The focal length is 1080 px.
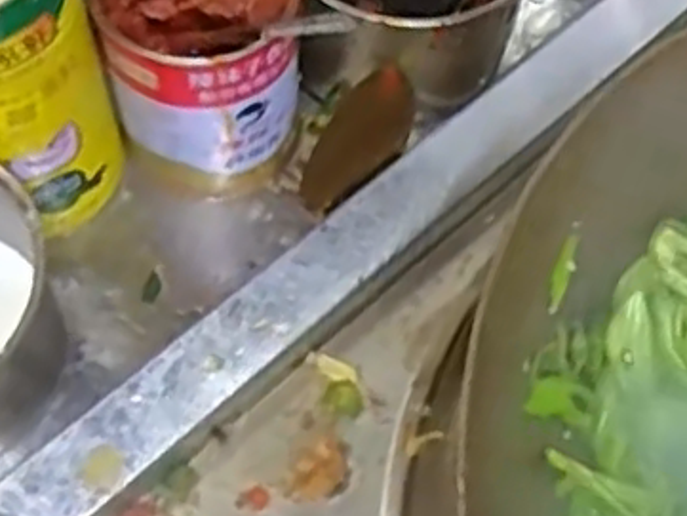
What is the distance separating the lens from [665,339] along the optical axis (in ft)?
1.640

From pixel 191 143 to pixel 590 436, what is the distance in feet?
0.786

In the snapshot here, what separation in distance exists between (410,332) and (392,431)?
0.058m

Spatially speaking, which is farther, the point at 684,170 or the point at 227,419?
the point at 227,419

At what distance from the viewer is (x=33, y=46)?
45.9cm

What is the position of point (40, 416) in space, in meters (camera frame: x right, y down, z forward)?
(-0.149, 0.078, 0.543)

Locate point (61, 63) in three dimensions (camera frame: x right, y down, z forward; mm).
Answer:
(-126, -87, 483)

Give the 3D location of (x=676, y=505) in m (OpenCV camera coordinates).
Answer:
(0.148, 0.110, 0.482)

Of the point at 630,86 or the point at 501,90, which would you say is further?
the point at 501,90

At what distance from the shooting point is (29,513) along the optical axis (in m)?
0.520

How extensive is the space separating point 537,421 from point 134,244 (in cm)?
24.4

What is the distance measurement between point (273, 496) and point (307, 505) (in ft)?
0.060

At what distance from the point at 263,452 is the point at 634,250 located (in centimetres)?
22.2

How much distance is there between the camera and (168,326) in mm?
569

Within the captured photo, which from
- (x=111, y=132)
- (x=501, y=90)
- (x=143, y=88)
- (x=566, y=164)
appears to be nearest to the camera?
(x=566, y=164)

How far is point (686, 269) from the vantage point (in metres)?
0.505

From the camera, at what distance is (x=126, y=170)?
0.599 metres

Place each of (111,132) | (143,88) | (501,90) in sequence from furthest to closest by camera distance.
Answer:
(501,90), (111,132), (143,88)

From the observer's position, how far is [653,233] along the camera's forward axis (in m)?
0.519

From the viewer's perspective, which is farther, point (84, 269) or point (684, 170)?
point (84, 269)

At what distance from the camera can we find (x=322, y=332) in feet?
1.964

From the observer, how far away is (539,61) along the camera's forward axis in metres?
0.649

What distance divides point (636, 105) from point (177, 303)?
256 mm
